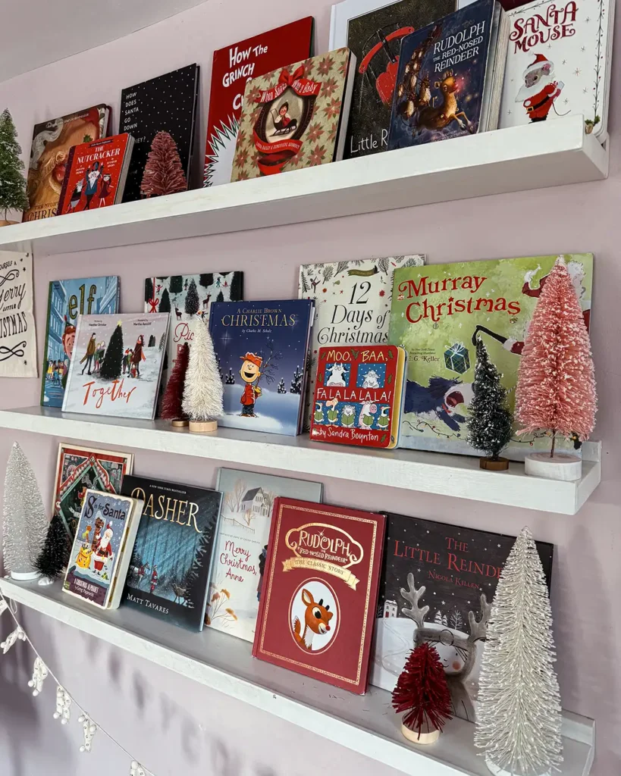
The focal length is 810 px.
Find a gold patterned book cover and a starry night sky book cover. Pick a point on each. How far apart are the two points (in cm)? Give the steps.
Gold patterned book cover: at (296, 117), depth ≈ 119.4 cm
Starry night sky book cover: at (439, 599), depth ≈ 115.7 cm
Gap across the image ≈ 73.4 cm
Depth gap = 119.4 - 115.7 = 3.7 cm
Straight-line distance = √(gap across the image² + depth gap²) = √(73.4² + 3.7²) = 73.5 cm
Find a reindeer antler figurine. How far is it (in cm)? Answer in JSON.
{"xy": [449, 645], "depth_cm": 114.5}
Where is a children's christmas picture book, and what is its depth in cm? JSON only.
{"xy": [454, 334], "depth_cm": 113.4}
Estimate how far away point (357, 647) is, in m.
1.193
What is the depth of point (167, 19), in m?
1.449
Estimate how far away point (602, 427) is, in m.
1.060
